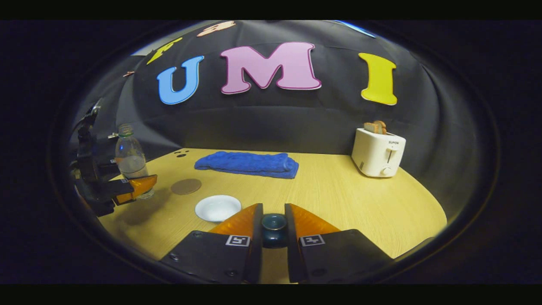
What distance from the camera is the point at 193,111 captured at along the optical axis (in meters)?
0.56

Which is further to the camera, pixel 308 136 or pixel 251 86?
pixel 308 136

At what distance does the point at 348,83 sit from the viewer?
0.40m

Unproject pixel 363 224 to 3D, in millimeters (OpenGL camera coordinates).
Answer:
(183, -160, -191)

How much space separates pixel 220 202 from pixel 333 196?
265mm

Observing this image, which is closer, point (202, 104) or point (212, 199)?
point (212, 199)

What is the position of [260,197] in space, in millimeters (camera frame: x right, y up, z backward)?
(-26, -125, -318)

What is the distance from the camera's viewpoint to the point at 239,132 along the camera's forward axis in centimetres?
59.1

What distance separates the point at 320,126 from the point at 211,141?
51.7 cm

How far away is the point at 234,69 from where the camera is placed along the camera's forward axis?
1.464ft

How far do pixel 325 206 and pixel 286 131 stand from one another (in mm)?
374

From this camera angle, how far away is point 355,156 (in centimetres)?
48.0

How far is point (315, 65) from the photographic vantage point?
0.39 m

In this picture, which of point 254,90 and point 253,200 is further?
point 254,90

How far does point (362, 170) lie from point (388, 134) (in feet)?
0.59

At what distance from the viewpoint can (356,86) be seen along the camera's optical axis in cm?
39.3

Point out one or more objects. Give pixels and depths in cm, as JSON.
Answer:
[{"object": "wooden table", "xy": [341, 199], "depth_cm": 28.6}, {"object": "round brown coaster", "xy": [186, 186], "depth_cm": 35.2}, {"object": "white toaster", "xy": [377, 152], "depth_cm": 31.7}, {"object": "white teacup", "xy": [217, 208], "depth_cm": 22.9}, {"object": "folded blue towel", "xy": [248, 164], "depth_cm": 47.0}, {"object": "dark teacup lid", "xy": [274, 225], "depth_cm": 10.4}]

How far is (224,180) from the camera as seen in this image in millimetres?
402
